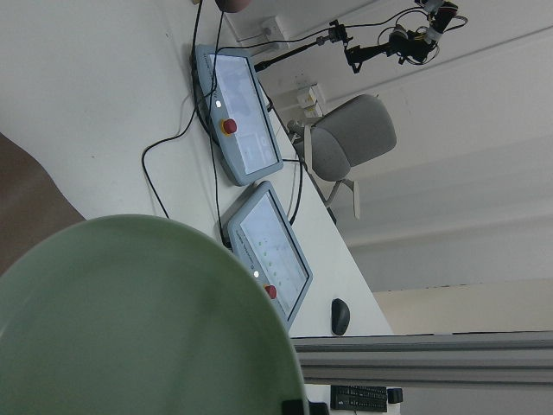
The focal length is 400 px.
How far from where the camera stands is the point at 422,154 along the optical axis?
2380 mm

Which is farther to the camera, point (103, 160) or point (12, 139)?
point (103, 160)

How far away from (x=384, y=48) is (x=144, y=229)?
3.120ft

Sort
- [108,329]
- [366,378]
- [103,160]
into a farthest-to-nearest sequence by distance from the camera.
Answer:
[103,160]
[366,378]
[108,329]

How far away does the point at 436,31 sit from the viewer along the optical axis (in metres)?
0.82

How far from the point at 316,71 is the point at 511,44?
0.94 meters

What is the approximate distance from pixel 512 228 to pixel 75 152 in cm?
226.7

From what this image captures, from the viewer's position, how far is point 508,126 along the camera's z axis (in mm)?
2134

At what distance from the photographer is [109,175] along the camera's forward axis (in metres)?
0.59

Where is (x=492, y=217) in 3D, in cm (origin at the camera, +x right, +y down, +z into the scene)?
(121.4, 4.2, 225.7)

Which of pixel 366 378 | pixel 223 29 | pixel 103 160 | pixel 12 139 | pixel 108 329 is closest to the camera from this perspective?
pixel 108 329

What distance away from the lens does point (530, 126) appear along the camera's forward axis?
2.10 meters

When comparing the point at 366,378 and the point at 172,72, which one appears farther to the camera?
the point at 172,72

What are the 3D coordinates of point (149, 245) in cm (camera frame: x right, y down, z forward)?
(-6.8, 1.9, 21.6)

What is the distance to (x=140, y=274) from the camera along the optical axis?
0.22 meters

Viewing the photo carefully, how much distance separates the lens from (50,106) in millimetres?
535

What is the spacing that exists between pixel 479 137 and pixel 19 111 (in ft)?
7.43

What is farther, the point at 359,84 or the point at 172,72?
the point at 359,84

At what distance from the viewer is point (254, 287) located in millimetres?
211

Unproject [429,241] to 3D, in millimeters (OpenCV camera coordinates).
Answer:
(913, 189, 2401)

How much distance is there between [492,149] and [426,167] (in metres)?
0.38

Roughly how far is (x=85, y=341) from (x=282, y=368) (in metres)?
0.10

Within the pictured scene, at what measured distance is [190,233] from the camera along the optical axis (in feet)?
0.70
